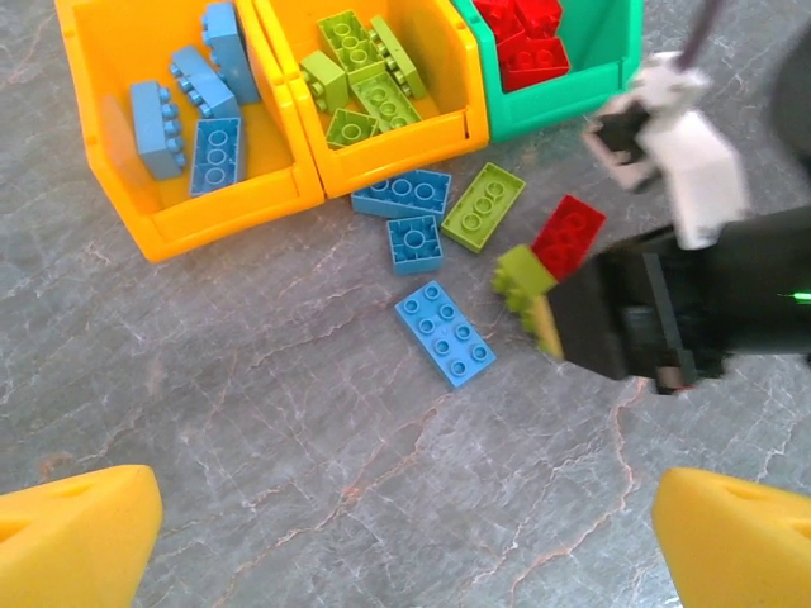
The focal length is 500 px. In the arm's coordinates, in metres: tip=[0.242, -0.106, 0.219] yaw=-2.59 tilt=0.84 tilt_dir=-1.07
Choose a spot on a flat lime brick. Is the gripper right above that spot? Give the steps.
Flat lime brick: at (483, 205)
Where the gripper would land: (394, 501)
Offset right in the picture ≈ 0.063 m
Offset up in the picture ≈ 0.194 m
Picture right, in the arm's axes = (cos(yaw), sin(yaw)) = (cos(-2.59), sin(-2.59)) = (-0.852, -0.524)
Picture up, in the arm's axes = (-sin(yaw), cos(yaw)) = (0.524, -0.852)
Move = offset right * picture right + offset up * picture up = 0.063 * (-0.852, -0.524) + 0.194 * (0.524, -0.852) = (0.048, -0.198) m
Target = tip + move = (0.242, -0.106) + (0.048, -0.198) = (0.290, -0.304) m
Distance to move = sqrt(0.048^2 + (-0.198)^2) = 0.204 m
Lined up (within 0.02 m)? 0.204 >= 0.02, so no
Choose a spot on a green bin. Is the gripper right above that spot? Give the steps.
Green bin: at (545, 108)
Where the gripper would land: (394, 501)
Offset right in the picture ≈ 0.105 m
Offset up in the picture ≈ 0.253 m
Picture right, in the arm's axes = (cos(yaw), sin(yaw)) = (cos(-2.59), sin(-2.59)) = (-0.852, -0.524)
Picture up, in the arm's axes = (-sin(yaw), cos(yaw)) = (0.524, -0.852)
Move = offset right * picture right + offset up * picture up = 0.105 * (-0.852, -0.524) + 0.253 * (0.524, -0.852) = (0.043, -0.271) m
Target = tip + move = (0.242, -0.106) + (0.043, -0.271) = (0.285, -0.377) m
Distance to move = sqrt(0.043^2 + (-0.271)^2) = 0.274 m
Lined up (within 0.02 m)? 0.274 >= 0.02, so no
